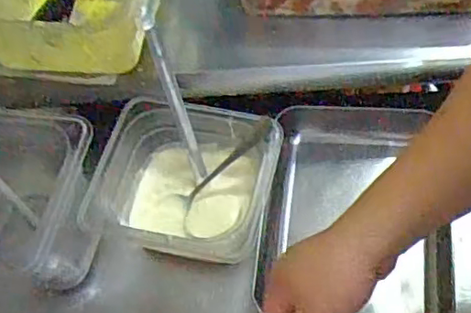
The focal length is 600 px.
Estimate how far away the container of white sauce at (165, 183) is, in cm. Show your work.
Edges: (103, 150), (266, 201)
True span ≈ 18.1 cm
Span in the image = √((266 − 103)² + (201 − 150)²) = 171 px
Distance from the camera = focal length × true span / span in the image = 600 × 18.1 / 171 = 63.5 cm
